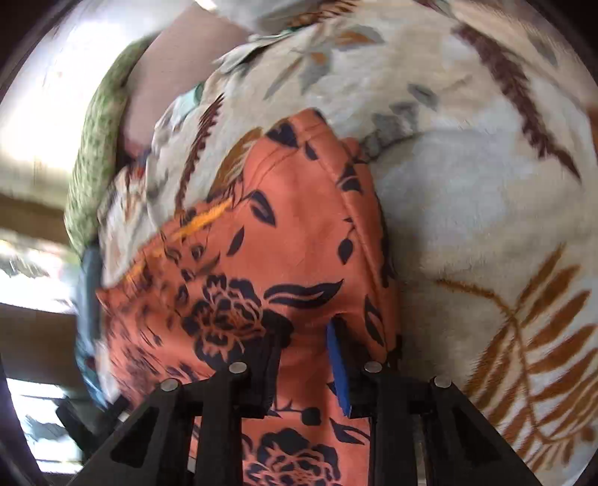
From where the picture was taken, the spot at column 227, row 427 is about 2.0 in away.
Comparing the spot at column 452, row 358 and the spot at column 265, row 214, the more distant object is the spot at column 265, row 214.
The spot at column 480, row 356 appears at a camera distance of 3.0 in.
